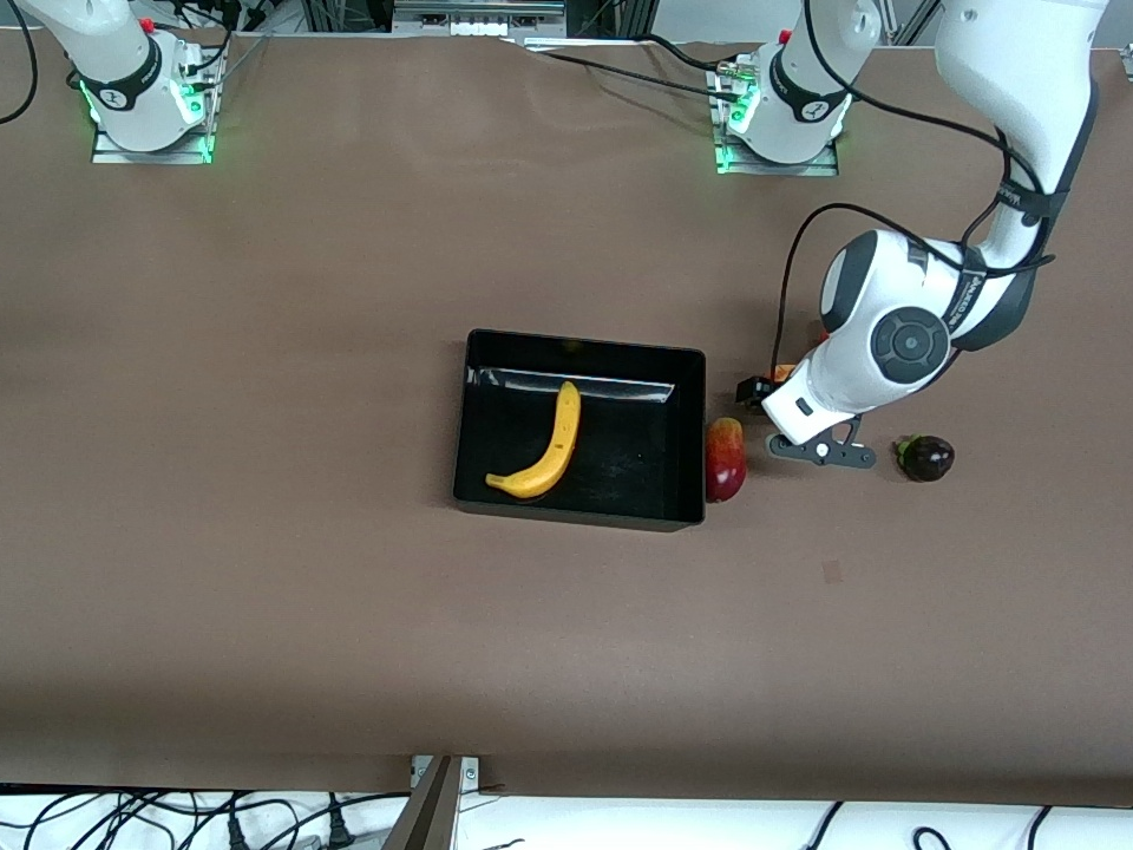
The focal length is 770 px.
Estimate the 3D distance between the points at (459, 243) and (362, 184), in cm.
19.1
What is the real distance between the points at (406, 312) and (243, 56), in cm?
56.2
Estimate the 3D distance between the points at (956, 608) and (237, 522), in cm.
97.9
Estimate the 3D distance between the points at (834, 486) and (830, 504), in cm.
2.7
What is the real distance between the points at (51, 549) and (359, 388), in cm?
47.6
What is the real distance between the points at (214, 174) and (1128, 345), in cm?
142.9
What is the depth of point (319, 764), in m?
0.968
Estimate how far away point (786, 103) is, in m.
1.159
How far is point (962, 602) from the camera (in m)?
1.032
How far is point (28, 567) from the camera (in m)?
1.047
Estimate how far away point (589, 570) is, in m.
1.048
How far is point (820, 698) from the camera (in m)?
0.993
